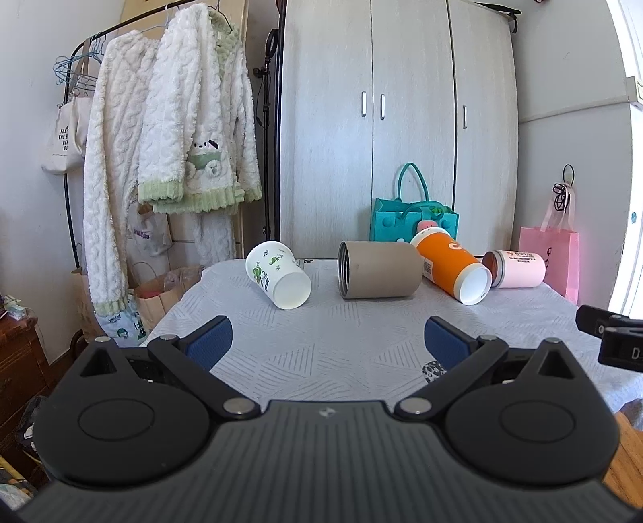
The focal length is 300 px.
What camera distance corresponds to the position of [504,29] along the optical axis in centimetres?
88.0

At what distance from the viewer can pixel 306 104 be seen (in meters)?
0.988

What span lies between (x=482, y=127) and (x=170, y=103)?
45.21 inches

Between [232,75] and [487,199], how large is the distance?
3.652 feet

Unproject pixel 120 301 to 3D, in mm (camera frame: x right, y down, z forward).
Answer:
(-626, 131, 782)

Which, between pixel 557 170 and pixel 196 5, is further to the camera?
pixel 557 170

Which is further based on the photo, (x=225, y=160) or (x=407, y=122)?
(x=407, y=122)

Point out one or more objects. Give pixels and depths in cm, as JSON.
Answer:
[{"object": "table", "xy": [321, 346], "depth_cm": 29.2}, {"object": "tan tumbler", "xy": [380, 269], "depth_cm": 36.9}, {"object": "orange paper cup", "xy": [452, 269], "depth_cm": 38.5}, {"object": "pink tumbler", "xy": [514, 269], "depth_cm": 40.5}]

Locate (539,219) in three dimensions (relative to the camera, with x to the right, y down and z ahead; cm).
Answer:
(90.8, -16.6, 99.9)

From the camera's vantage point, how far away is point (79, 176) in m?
0.970

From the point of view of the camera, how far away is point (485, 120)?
1029 millimetres

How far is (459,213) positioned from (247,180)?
2.787ft

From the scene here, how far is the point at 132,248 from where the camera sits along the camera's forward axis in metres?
1.221

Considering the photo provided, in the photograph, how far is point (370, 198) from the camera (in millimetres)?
1104

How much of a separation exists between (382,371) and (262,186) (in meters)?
0.994

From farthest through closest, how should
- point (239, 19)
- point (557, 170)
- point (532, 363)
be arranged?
point (239, 19)
point (557, 170)
point (532, 363)

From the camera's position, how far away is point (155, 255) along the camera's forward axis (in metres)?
1.239

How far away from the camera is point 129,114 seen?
0.698 m
